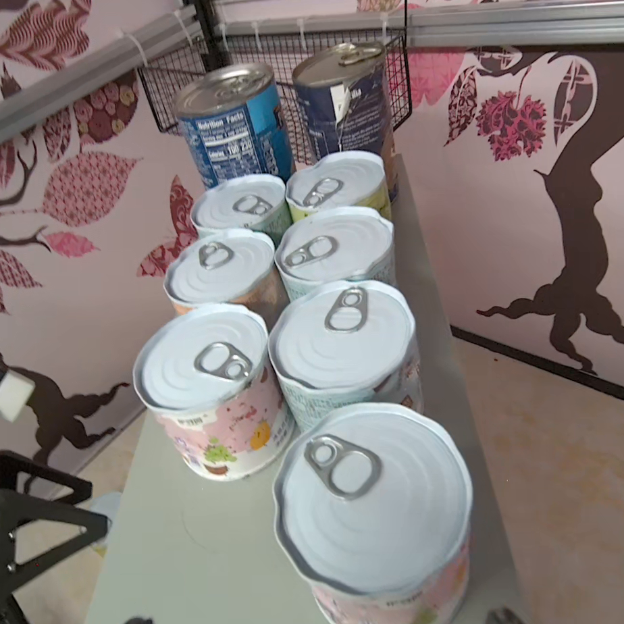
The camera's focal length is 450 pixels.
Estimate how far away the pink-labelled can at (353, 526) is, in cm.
15.7
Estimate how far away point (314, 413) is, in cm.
22.1
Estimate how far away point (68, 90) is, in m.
0.61
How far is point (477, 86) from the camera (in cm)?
55.1
